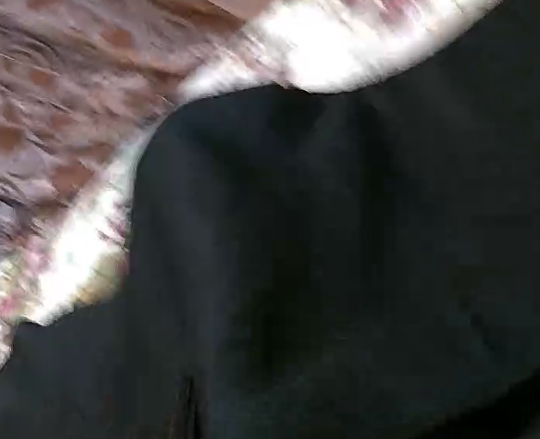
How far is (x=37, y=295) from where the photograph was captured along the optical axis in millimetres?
500

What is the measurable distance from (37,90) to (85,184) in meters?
0.160

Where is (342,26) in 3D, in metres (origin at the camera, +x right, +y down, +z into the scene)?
(0.057, -0.146, 0.336)

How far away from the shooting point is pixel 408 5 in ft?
0.963

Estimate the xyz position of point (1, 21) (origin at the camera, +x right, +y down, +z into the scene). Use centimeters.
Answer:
(-30.1, -24.2, 45.4)

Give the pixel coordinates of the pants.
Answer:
(442, 236)

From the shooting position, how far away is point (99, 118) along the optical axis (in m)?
0.580

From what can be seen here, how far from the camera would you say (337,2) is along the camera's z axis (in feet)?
1.190

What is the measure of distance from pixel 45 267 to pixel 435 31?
1.608 ft

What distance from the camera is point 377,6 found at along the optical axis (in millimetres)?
321

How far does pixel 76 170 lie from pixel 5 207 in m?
0.130

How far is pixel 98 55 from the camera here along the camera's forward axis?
515 millimetres

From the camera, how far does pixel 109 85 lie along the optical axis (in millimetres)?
552

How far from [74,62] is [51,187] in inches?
7.68

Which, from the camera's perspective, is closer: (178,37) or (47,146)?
(178,37)

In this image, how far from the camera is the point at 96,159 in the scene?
61.9cm

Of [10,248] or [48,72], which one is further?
[10,248]

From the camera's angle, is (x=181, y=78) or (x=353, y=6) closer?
(x=353, y=6)
